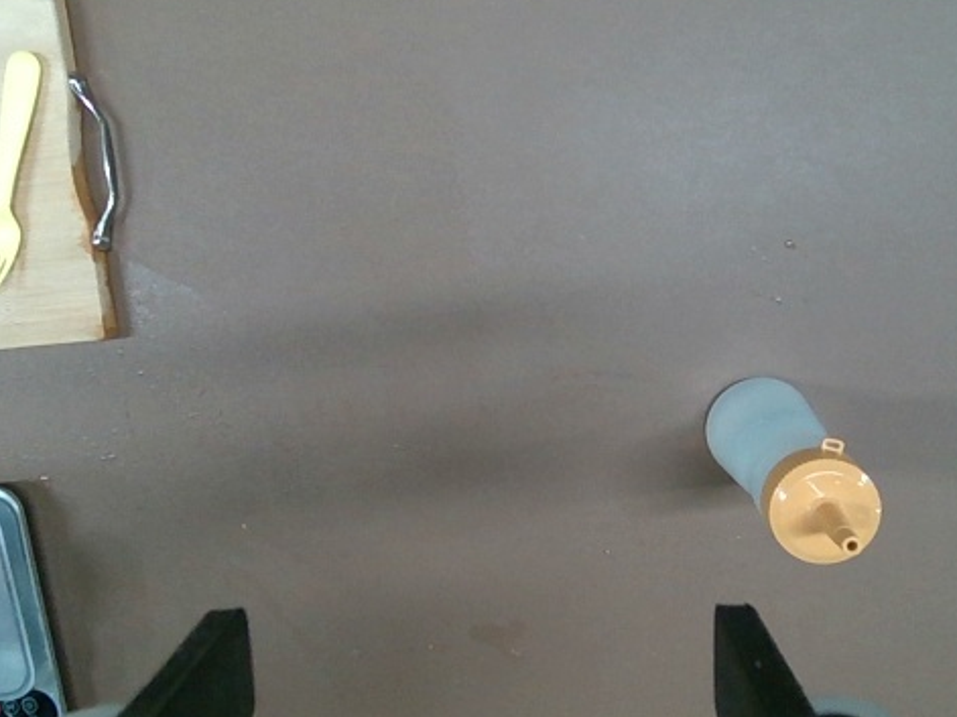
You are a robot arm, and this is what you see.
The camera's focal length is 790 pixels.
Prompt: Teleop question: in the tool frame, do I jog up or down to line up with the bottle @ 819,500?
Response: down

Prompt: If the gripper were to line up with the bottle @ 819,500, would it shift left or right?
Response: right

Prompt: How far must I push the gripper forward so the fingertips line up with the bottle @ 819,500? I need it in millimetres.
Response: approximately 204 millimetres

